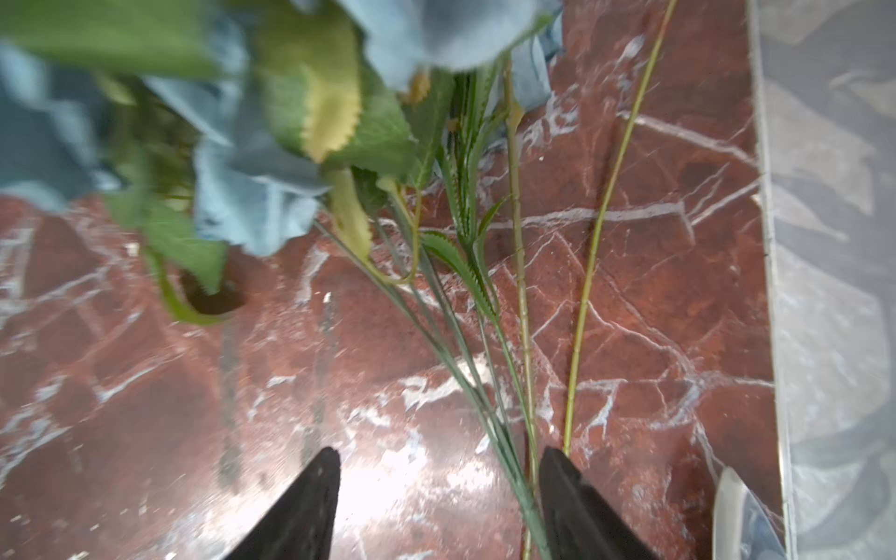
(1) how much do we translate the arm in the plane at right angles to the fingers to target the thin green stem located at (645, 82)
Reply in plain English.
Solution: Before approaching the thin green stem located at (645, 82), the arm must first move 4.3 inches right and 4.0 inches up.
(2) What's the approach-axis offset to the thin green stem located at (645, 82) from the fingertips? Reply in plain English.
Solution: Looking down the gripper's axis, the fingertips are behind the thin green stem located at (645, 82) by 5.3 inches.
